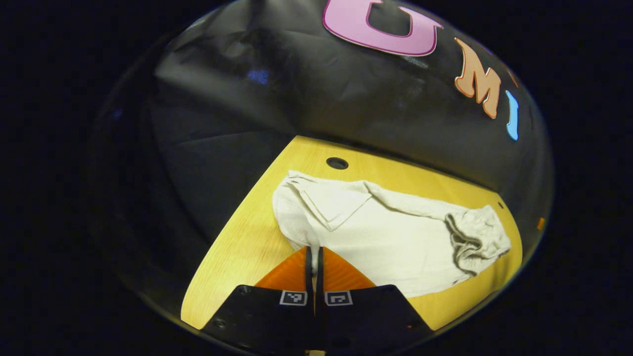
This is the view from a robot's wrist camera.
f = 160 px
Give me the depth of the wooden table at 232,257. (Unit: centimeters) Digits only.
15.3
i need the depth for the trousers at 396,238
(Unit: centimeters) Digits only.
20.3
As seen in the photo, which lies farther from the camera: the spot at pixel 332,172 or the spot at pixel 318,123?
spot at pixel 318,123
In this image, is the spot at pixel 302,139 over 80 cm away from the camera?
nope
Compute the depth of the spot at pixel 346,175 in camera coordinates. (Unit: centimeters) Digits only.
34.8
